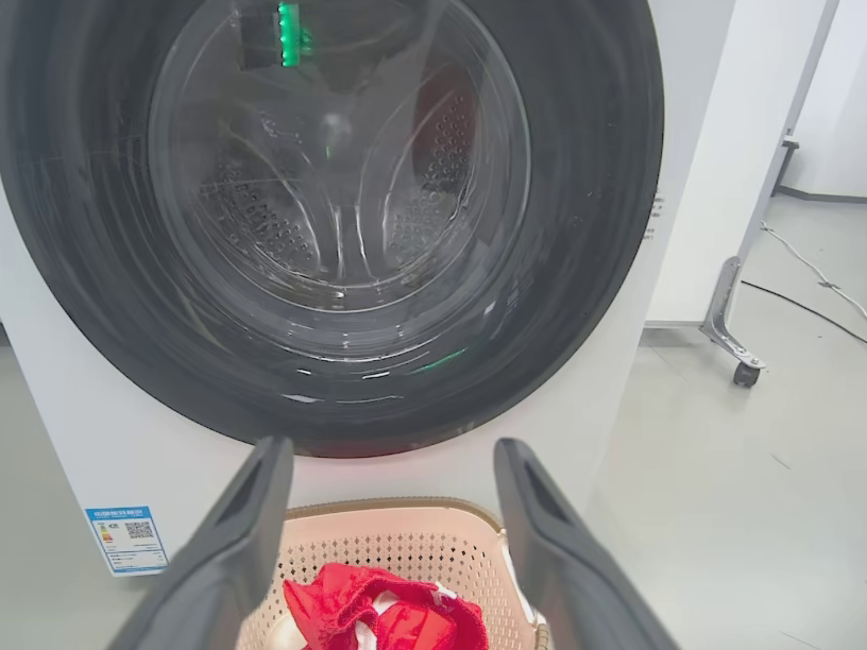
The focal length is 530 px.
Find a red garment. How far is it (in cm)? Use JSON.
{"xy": [396, 637], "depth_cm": 42.2}
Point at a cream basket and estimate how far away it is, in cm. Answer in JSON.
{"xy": [434, 539], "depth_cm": 55.8}
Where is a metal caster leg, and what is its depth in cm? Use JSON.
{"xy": [750, 366], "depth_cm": 104.2}
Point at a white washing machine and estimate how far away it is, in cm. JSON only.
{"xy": [306, 188], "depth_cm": 44.3}
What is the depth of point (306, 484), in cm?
54.1
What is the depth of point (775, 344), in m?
1.232
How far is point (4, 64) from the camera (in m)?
0.319
